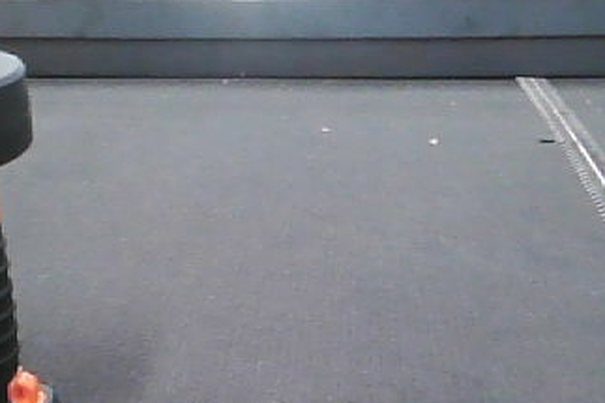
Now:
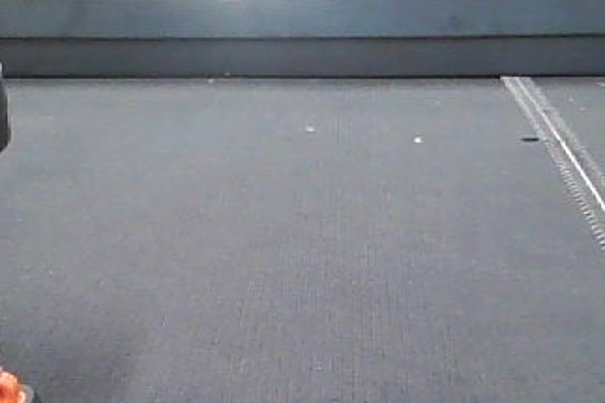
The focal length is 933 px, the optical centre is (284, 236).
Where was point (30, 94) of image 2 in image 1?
[46, 94]
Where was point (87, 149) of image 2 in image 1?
[102, 149]
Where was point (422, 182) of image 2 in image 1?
[438, 184]
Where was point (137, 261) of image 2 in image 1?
[153, 261]
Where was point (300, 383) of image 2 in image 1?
[317, 384]
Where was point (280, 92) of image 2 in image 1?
[294, 93]
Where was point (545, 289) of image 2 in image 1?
[563, 292]
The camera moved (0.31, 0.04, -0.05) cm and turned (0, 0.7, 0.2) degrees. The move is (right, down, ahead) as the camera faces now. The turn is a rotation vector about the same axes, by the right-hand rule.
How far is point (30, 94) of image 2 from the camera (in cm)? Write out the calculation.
In image 1: (46, 94)
Lens distortion: small
With the camera's turn undone = (46, 94) rotated by (0, -0.7, -0.2) degrees = (33, 94)
Parallax in x = 33 - 30 = 3 px, too small to triangulate
Depth ≈ 89.7 cm
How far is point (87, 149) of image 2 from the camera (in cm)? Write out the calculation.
In image 1: (102, 149)
Lens distortion: small
With the camera's turn undone = (102, 149) rotated by (0, -0.7, -0.2) degrees = (90, 149)
Parallax in x = 90 - 87 = 3 px, too small to triangulate
Depth ≈ 73.5 cm
